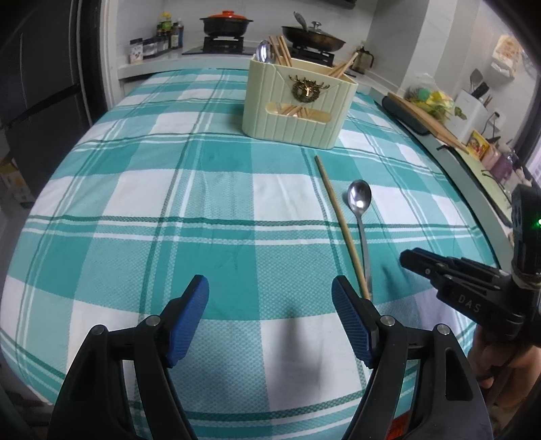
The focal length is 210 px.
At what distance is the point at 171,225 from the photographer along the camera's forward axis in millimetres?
187

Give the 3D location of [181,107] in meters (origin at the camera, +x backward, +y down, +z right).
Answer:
(-0.351, -0.238, -0.178)

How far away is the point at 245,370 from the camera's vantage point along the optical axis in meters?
0.122

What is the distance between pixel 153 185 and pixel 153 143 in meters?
0.100

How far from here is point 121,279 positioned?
0.144m

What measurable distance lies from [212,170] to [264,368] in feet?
0.715

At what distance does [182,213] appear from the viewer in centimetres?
19.9

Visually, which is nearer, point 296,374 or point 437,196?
point 296,374

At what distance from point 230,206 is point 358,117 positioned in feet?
1.516

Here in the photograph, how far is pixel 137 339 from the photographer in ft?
0.199

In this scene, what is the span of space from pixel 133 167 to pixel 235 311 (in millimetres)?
224

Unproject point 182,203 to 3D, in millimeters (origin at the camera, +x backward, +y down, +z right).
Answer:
(-206, -22, -90)

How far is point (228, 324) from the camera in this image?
14.3 cm

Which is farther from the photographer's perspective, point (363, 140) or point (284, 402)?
point (363, 140)

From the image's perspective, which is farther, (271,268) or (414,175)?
(414,175)

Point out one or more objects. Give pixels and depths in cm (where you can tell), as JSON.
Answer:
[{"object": "cream utensil holder", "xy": [298, 105], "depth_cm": 25.6}, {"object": "metal spoon", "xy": [360, 202], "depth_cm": 23.6}, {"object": "single wooden chopstick", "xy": [342, 226], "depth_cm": 21.8}, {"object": "wok", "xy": [312, 37]}, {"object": "red-lidded pot", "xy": [226, 22]}]

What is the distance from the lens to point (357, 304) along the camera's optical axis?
0.289ft

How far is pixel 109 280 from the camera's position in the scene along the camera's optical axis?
141mm
